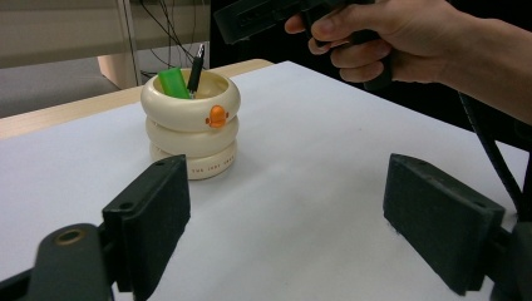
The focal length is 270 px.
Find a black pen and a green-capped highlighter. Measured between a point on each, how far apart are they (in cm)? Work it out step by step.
Black pen: pixel (198, 65), depth ≈ 29.1 cm
Green-capped highlighter: pixel (171, 77), depth ≈ 28.6 cm
Difference in the image plane ≈ 3.1 cm
Depth difference = 29.1 - 28.6 = 0.5 cm
Total distance = √(difference in the image plane² + depth difference²) = √(3.1² + 0.5²) = 3.1 cm
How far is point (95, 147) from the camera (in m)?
0.336
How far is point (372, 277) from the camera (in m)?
0.238
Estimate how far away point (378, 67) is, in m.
0.227
